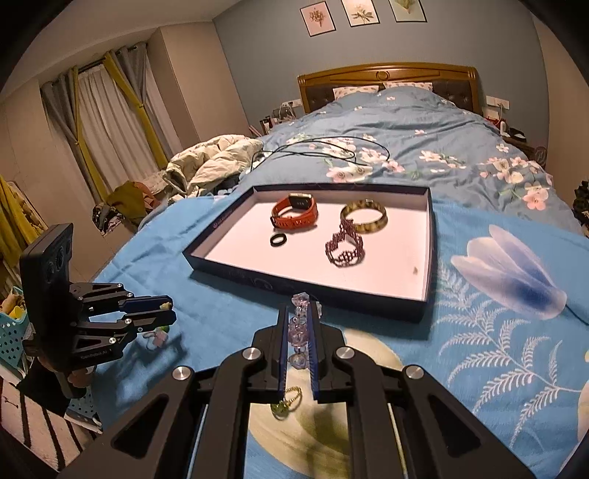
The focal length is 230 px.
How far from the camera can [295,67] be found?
1.840m

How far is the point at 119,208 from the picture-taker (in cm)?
159.3

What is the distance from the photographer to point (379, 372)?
6.4cm

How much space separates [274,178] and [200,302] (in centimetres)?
45.0

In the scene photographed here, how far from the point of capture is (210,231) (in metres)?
0.325

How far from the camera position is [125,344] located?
144mm

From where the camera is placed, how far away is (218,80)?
2061 millimetres

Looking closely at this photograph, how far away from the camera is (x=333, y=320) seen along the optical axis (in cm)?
19.3

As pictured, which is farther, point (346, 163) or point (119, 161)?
point (119, 161)

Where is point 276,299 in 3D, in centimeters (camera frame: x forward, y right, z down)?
(22.7, -2.0, 4.5)

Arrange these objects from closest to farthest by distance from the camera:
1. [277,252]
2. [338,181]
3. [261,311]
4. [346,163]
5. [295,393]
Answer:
[295,393] → [261,311] → [277,252] → [338,181] → [346,163]

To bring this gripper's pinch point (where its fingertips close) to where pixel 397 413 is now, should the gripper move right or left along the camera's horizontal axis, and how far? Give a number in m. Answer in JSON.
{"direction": "right", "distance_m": 0.032}

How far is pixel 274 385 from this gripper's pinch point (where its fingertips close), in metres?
0.066

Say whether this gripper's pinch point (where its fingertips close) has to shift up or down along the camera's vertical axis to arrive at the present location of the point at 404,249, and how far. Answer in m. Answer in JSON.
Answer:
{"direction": "up", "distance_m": 0.043}

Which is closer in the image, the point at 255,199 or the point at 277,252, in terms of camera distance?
the point at 277,252

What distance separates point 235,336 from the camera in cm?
20.4

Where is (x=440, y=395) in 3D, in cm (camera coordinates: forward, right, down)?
(4.8, 4.3, 4.2)

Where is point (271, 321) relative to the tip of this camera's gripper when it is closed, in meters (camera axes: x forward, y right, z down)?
(0.079, -0.024, 0.026)

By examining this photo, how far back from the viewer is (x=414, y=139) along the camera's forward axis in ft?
2.610

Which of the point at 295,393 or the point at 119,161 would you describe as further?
the point at 119,161

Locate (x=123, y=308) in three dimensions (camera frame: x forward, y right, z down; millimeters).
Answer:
(179, -179, 55)

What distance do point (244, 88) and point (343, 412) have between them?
321.0cm

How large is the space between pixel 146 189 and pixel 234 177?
147.8cm

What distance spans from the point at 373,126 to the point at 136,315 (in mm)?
1111

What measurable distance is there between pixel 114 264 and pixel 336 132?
92.8 cm

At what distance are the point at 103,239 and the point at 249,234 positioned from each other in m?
2.006

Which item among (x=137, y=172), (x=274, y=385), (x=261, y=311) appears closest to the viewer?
(x=274, y=385)
